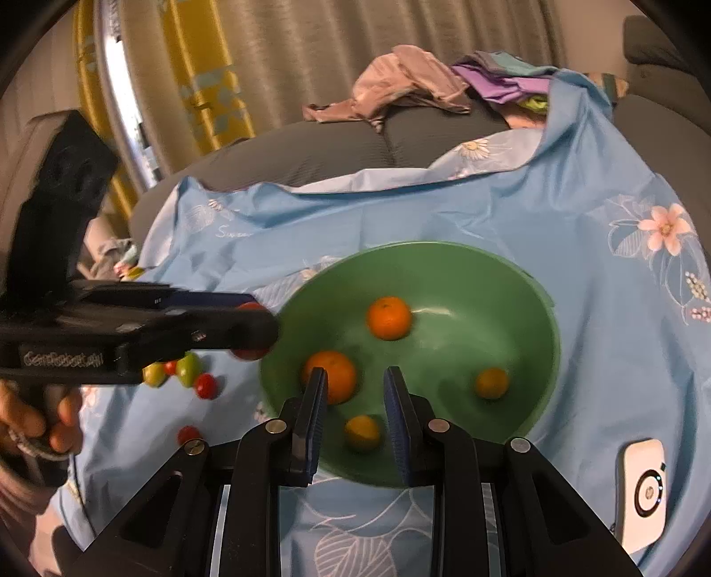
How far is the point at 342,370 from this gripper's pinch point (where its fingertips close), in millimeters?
86

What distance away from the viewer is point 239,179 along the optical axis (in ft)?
1.715

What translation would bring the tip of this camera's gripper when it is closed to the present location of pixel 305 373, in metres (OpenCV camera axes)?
(-0.041, 0.020, 0.088)

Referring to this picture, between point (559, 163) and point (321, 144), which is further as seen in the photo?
point (321, 144)

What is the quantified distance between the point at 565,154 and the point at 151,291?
639 mm

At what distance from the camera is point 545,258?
1.001 feet

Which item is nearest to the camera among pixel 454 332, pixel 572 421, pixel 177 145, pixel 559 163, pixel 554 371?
pixel 554 371

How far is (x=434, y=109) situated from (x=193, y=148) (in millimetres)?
938

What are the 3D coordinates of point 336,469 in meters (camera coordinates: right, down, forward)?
(-0.009, 0.081, 0.116)

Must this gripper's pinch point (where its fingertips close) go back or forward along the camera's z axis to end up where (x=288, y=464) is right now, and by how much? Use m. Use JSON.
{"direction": "back", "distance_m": 0.061}

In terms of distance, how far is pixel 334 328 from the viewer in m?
0.263

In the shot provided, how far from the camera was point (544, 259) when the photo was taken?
304mm

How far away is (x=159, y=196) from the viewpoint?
575 millimetres

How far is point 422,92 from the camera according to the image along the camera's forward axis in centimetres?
42.2

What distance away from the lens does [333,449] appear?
175 millimetres

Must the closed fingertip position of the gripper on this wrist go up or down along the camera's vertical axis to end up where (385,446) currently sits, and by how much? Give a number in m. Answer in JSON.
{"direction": "down", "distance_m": 0.070}

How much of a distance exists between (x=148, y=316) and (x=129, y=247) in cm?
92.5

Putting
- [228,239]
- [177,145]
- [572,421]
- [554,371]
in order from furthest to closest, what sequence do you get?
[177,145] → [228,239] → [572,421] → [554,371]

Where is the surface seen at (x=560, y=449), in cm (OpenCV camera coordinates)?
(15.0, 10.6, 13.6)

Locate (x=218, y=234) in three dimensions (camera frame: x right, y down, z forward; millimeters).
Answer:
(-314, -164, 567)

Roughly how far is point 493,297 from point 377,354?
0.118 meters

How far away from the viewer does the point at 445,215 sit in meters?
0.371

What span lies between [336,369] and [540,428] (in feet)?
0.562

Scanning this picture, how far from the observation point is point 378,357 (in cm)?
25.3

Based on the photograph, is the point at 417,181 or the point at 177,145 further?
the point at 177,145

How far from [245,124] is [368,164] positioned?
0.679 meters

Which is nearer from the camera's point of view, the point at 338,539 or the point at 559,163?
the point at 338,539
